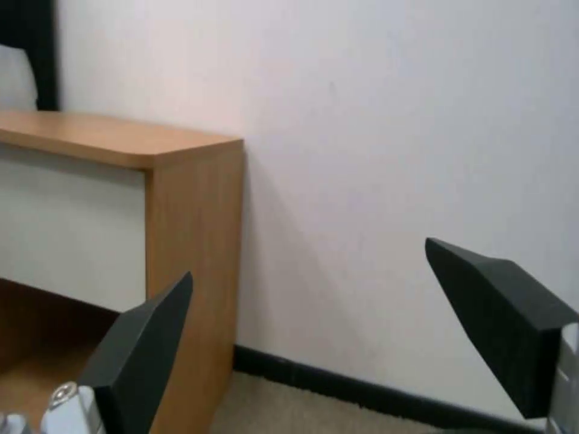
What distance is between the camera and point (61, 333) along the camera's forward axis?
2.161 feet

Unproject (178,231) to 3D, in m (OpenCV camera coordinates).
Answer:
(-0.155, 0.014, 0.406)

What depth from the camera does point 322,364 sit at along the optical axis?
69.7cm

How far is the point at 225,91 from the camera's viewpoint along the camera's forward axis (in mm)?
627

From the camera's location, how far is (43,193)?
0.364m

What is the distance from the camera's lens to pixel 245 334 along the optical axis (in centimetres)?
72.3

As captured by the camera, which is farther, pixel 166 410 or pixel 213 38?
pixel 213 38

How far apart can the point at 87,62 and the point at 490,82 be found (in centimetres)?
84.8

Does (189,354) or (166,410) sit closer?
(166,410)

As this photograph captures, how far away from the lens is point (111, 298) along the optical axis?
379 millimetres

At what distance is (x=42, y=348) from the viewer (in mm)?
617

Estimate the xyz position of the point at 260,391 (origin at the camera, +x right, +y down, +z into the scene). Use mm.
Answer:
(-70, 310, 698)

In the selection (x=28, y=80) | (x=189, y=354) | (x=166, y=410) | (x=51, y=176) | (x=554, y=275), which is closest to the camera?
(x=51, y=176)

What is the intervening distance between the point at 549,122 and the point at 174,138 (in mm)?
655

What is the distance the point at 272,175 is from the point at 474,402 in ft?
1.913

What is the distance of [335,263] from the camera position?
647 millimetres

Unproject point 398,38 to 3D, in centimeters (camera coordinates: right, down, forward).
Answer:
(20.3, -25.1, 54.7)

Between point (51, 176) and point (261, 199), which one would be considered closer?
point (51, 176)

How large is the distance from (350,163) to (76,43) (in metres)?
0.654

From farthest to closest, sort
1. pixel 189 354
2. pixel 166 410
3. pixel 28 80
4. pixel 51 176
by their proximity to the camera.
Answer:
pixel 28 80, pixel 189 354, pixel 166 410, pixel 51 176

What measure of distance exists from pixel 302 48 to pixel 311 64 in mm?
30

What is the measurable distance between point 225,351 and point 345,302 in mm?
286

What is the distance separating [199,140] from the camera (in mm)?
505
